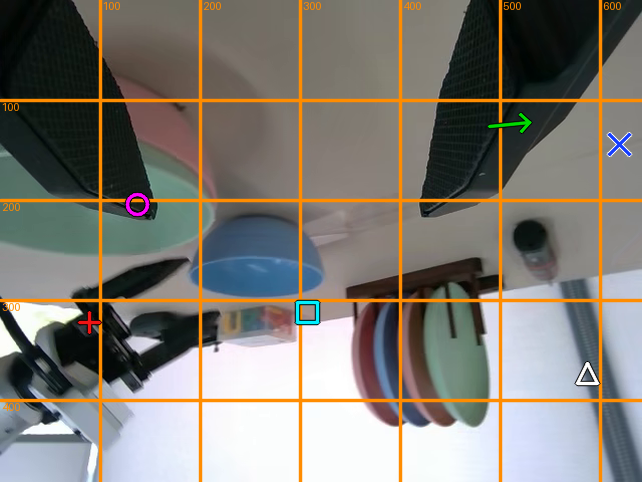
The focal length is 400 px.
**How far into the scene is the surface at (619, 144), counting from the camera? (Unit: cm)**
About 30.5 centimeters

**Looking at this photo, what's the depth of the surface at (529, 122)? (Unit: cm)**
About 6.1 centimeters

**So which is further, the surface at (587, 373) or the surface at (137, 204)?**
The surface at (587, 373)

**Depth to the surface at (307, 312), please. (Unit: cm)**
About 80.6 centimeters

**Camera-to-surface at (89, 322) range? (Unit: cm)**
About 28.1 centimeters

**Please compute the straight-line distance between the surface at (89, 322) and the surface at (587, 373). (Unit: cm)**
About 79.3 centimeters

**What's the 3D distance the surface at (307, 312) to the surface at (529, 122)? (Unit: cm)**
About 76.7 centimeters

